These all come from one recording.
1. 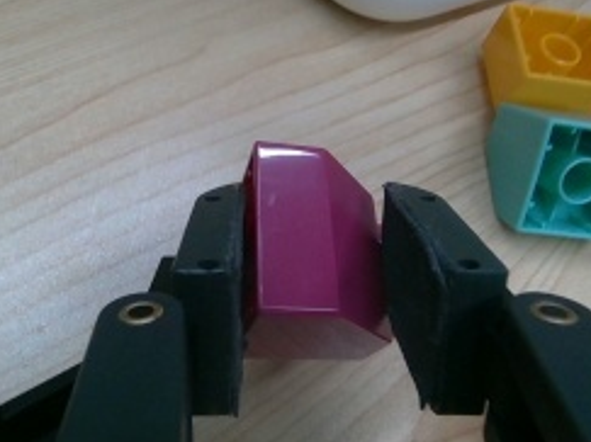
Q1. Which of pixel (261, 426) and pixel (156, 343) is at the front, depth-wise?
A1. Looks like pixel (156, 343).

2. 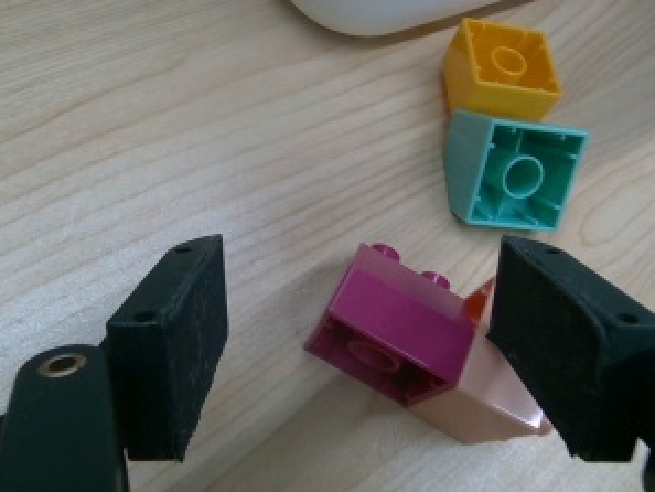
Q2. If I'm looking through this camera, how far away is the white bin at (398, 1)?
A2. 164 millimetres from the camera.

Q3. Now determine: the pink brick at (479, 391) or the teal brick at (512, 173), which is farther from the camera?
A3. The teal brick.

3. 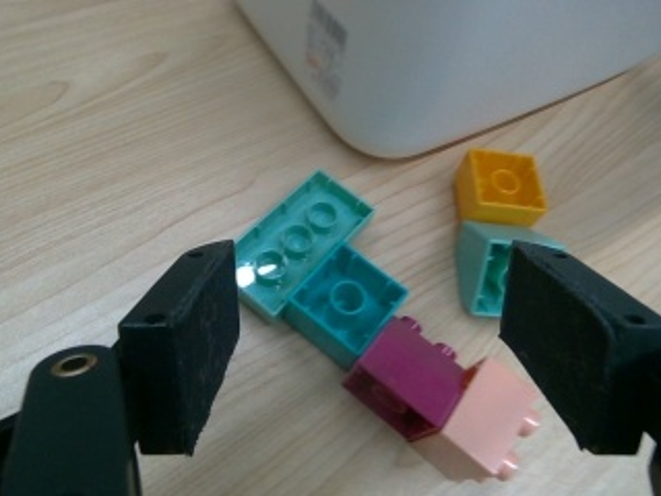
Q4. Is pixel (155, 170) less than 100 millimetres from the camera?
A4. No

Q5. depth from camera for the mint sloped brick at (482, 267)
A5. Roughly 174 millimetres from the viewpoint.

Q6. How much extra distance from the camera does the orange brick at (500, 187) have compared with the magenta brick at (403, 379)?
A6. Roughly 66 millimetres.

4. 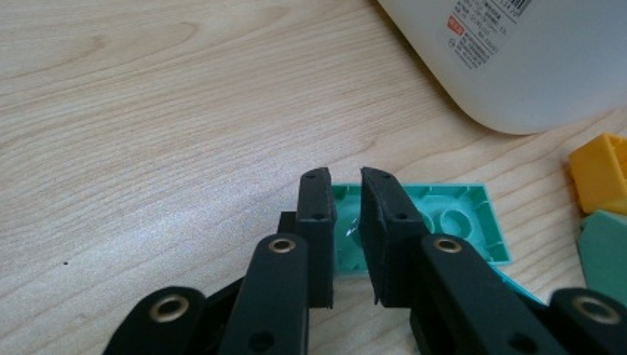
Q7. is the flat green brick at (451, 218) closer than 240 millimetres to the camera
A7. Yes

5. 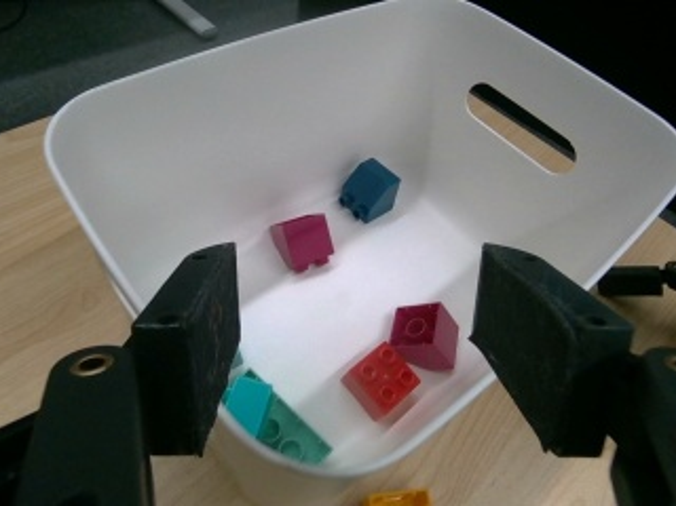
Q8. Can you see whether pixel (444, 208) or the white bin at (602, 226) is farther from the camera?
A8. Farther: pixel (444, 208)

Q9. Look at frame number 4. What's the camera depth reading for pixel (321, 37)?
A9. It's about 170 millimetres away.

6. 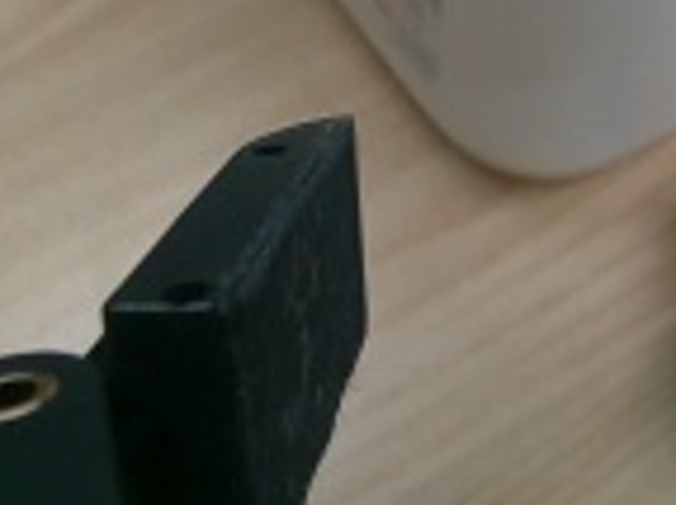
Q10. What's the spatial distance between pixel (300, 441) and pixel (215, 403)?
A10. Straight line: 15 millimetres.

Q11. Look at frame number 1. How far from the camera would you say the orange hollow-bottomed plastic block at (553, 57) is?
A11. Roughly 165 millimetres from the viewpoint.

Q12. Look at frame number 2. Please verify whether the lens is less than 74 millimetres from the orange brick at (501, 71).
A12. No

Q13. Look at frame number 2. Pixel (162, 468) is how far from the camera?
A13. Its depth is about 110 millimetres.

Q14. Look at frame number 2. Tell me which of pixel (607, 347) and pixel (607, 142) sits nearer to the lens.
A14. Looks like pixel (607, 347).

